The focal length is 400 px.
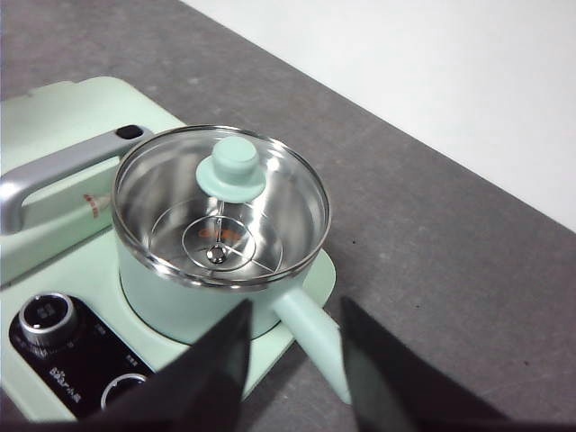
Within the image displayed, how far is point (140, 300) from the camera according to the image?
0.954 feet

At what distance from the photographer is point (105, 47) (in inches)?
25.84

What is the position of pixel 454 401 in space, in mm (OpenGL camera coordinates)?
(27, -32, -70)

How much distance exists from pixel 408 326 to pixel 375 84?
437 millimetres

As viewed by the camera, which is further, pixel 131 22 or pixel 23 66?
pixel 131 22

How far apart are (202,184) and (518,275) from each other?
449mm

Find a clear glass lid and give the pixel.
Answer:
(222, 205)

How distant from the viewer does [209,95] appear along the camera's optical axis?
2.099 feet

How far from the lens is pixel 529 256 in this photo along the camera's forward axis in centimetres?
56.5

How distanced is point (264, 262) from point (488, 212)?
41.5 cm

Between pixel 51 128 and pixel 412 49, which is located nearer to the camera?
pixel 51 128

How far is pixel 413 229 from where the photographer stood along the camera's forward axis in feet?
1.793

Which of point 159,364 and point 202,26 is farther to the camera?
point 202,26

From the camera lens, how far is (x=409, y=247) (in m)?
0.522

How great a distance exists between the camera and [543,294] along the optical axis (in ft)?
1.708

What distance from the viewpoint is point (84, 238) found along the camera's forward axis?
1.119ft

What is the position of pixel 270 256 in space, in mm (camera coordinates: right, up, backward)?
(-21, -36, -346)

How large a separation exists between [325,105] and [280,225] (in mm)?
415
